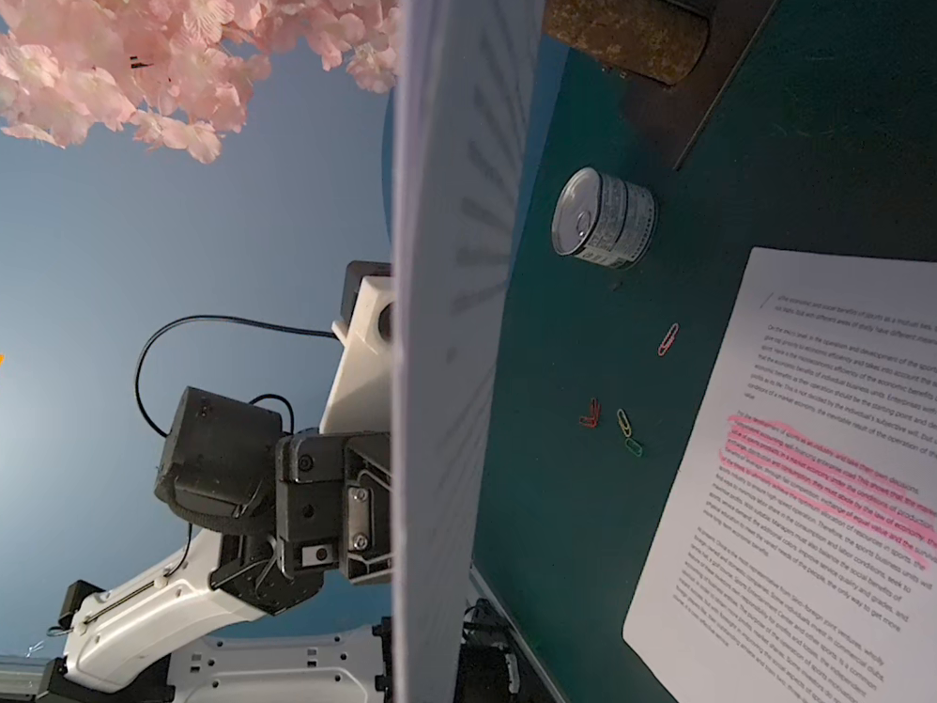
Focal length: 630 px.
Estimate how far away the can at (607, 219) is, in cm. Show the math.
Physical size ≈ 9.1 cm
Edges: (557, 206), (653, 232)
Size in pixels = √((653 - 557)² + (232 - 206)²) = 99 px
Distance from the camera = focal length · physical size / size in pixels = 630 · 9.1 / 99 = 57.9 cm
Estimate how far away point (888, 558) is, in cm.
33.2
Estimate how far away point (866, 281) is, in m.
0.371
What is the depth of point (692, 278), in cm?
51.0
